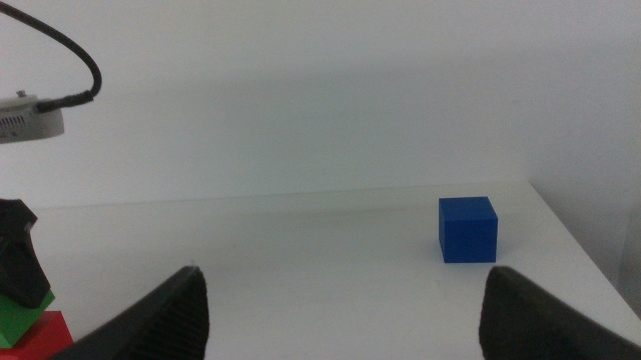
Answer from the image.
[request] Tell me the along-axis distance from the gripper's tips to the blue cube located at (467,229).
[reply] 30.1 cm.
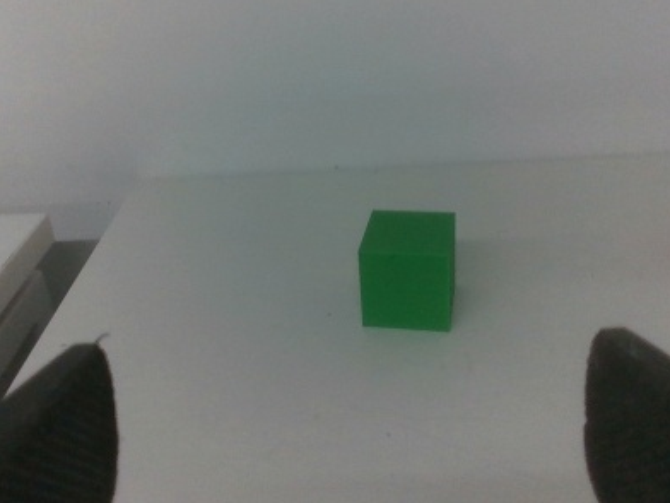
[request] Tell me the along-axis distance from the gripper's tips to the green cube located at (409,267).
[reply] 28.6 cm.
